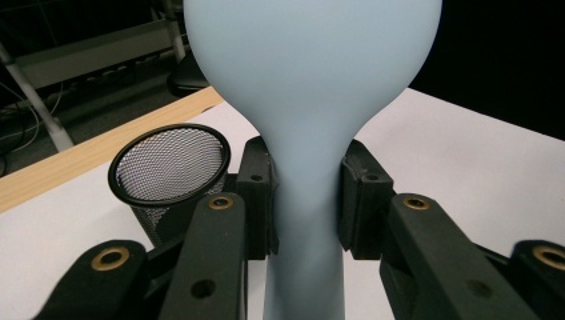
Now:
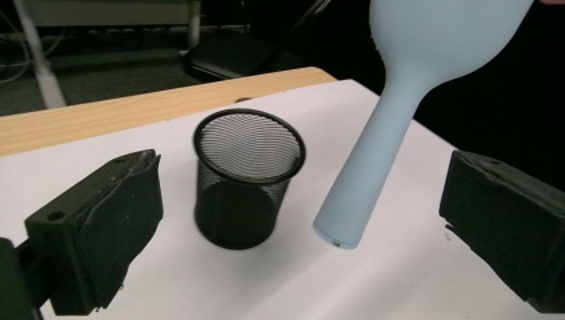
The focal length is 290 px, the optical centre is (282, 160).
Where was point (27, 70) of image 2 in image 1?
[39, 131]
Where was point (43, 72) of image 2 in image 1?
[53, 129]
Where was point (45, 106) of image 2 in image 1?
hidden
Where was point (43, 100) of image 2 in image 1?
hidden
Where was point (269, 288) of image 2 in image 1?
hidden
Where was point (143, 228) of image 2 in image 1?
on the gripper
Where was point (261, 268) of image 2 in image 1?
hidden
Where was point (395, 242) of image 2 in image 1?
hidden
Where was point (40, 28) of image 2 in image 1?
[39, 90]
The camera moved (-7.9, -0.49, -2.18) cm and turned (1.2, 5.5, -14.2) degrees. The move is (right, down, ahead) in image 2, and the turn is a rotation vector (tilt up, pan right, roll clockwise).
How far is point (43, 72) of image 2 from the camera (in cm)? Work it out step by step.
In image 1: (53, 129)
Lens distortion: small
With the camera's turn undone = (53, 129) rotated by (-1.2, -5.5, 14.2) degrees = (21, 69)
Parallax in x = 21 - 43 = -22 px
Pixels from centre = 21 - 282 = -261 px
Depth = (focal length * move right - pixels from centre * move ahead) / parallax = (290 * (-7.9) - (-261) * (-2.18)) / (-22) = (-2291 - 568.98) / (-22) = -2859.98 / (-22) = 130.0 cm
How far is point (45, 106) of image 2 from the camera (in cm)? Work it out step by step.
In image 1: hidden, so can't triangulate
Depth by eye ≈ 125.2 cm
